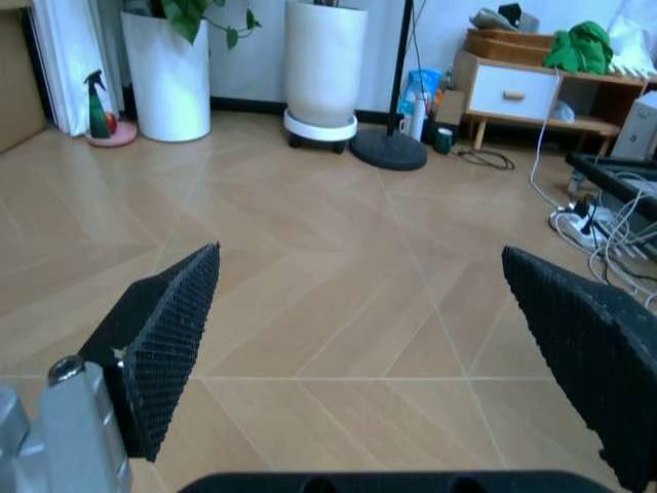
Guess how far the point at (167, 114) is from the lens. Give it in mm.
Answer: It's roughly 1562 mm from the lens.
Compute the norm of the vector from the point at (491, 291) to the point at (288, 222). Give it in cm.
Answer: Roughly 70.3 cm.
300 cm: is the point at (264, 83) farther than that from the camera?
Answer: No.
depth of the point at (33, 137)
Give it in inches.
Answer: Depth: 58.7 in.
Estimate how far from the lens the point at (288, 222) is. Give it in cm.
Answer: 120.8 cm.
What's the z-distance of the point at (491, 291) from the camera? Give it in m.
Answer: About 1.051 m from the camera.
